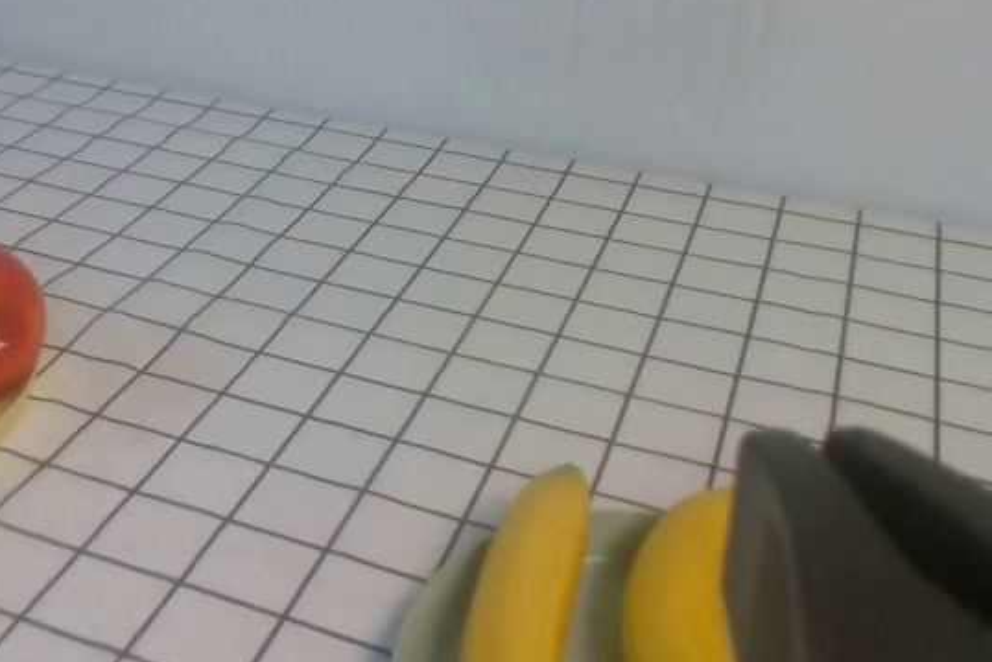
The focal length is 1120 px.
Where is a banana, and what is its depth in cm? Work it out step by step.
Location: (526, 587)
Edge pixels: (474, 590), (571, 603)
Apparent size = √((571 - 474)² + (603 - 590)²) = 98 px
Real size ≈ 3.7 cm
Depth = focal length × real size / apparent size = 1120 × 3.7 / 98 = 42.3 cm
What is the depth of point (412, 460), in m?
0.545
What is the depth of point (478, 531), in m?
0.502
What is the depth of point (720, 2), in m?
0.738
